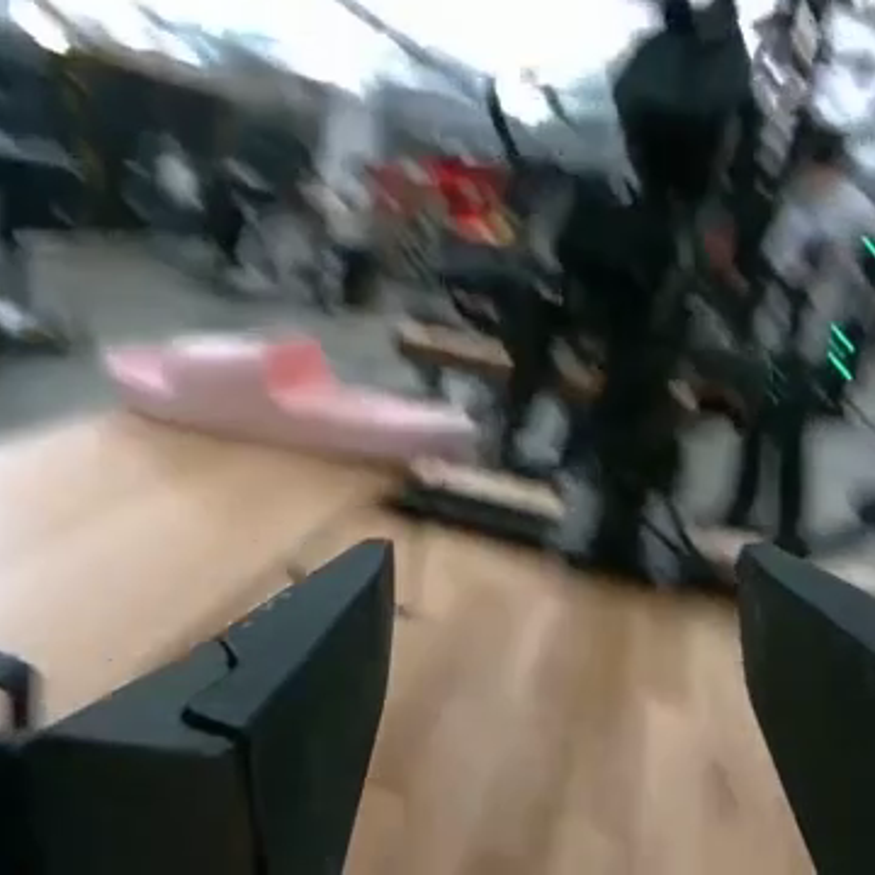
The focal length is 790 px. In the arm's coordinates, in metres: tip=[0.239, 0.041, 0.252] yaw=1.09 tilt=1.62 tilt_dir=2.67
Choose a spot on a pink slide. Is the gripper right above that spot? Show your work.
Pink slide: at (249, 387)
Going straight down, the gripper lands: below the picture
Gap right in the picture ≈ -0.161 m
Gap up in the picture ≈ 0.389 m
Picture right, in the arm's axes = (cos(yaw), sin(yaw)) = (cos(1.09), sin(1.09)) = (0.462, 0.887)
Picture up, in the arm's axes = (-sin(yaw), cos(yaw)) = (-0.887, 0.462)
Move = gap right * picture right + gap up * picture up = -0.161 * (0.462, 0.887) + 0.389 * (-0.887, 0.462) = (-0.419, 0.037) m
Target = tip + move = (0.239, 0.041) + (-0.419, 0.037) = (-0.180, 0.078) m
Distance to move = sqrt((-0.419)^2 + 0.037^2) = 0.421 m
Lined up (within 0.02 m)? 0.421 >= 0.02, so no
